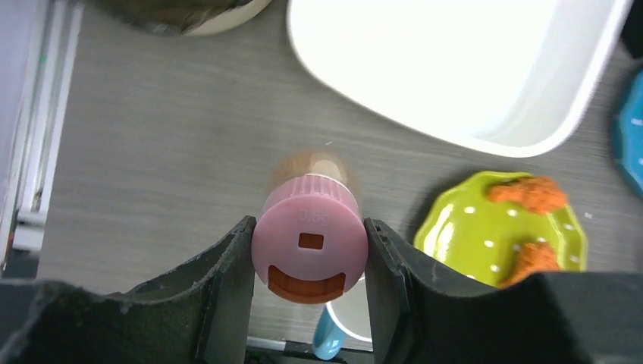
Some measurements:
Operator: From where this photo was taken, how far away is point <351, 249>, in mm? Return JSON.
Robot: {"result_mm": 128}
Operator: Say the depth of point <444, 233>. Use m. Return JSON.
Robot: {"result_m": 0.353}
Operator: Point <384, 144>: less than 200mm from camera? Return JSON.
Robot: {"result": false}
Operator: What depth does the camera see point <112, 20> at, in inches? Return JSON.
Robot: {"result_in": 12.9}
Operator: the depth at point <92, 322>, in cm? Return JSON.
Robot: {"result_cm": 3.9}
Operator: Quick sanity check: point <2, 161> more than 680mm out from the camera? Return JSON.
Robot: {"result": false}
